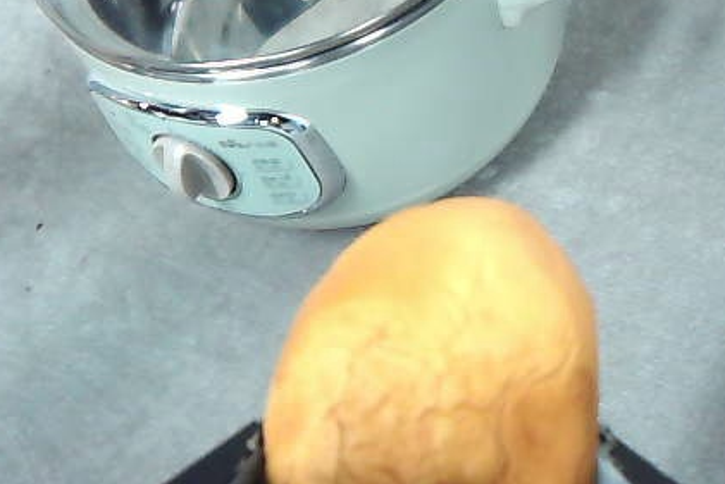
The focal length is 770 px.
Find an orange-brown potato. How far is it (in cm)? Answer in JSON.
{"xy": [429, 433], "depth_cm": 9.6}
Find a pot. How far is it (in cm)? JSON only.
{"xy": [386, 88], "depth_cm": 32.1}
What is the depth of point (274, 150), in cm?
33.2
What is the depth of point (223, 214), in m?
0.443
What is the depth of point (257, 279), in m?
0.421
